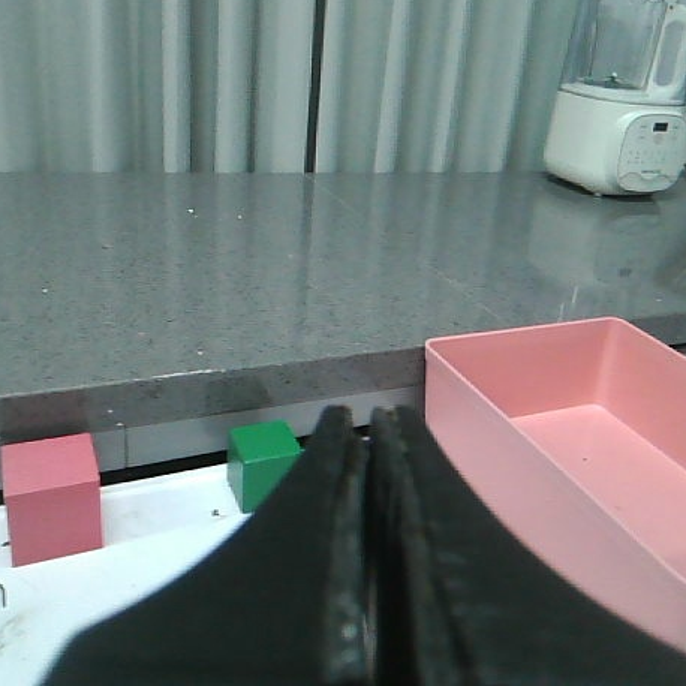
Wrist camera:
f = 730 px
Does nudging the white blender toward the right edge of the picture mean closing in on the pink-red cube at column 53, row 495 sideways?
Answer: no
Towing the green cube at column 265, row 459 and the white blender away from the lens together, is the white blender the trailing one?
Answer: no
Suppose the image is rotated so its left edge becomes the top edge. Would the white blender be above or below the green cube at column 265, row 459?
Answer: below
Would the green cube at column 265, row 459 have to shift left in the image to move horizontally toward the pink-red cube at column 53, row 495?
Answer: yes
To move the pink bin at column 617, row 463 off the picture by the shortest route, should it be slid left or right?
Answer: right
